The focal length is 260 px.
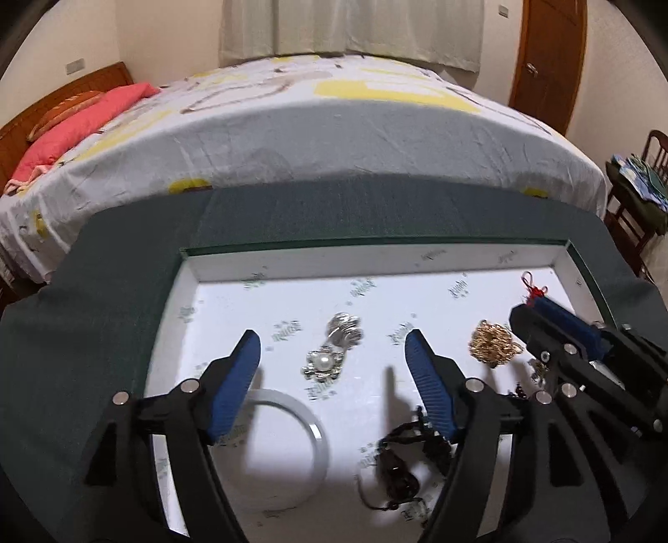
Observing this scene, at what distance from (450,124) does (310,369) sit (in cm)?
33.8

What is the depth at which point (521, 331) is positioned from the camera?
0.108m

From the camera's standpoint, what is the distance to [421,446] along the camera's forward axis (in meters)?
0.107

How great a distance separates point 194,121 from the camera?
0.287m

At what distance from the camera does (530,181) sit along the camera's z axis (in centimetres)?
31.8

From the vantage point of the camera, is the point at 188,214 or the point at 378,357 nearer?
the point at 378,357

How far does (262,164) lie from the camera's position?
31.4 centimetres

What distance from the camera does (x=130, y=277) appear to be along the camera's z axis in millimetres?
197

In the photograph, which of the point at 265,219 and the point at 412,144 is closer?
the point at 265,219

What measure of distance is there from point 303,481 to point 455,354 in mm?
116

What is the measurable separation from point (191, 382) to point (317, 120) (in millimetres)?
315

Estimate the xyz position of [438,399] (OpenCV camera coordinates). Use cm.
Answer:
(3.6, 4.4, 7.5)

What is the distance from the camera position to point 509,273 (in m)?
0.181

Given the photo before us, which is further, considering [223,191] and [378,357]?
[223,191]

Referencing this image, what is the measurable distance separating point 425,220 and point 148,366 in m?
0.270

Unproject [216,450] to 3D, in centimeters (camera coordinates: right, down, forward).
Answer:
(-6.4, 9.9, 10.5)

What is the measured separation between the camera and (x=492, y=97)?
131.7cm

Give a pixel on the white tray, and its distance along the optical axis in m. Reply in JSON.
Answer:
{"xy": [259, 267], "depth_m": 0.171}
